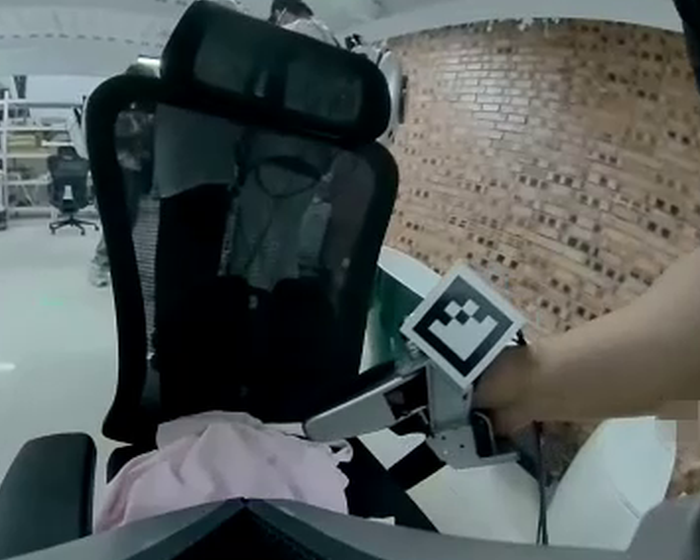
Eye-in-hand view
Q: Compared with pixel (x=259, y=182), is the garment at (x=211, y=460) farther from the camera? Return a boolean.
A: False
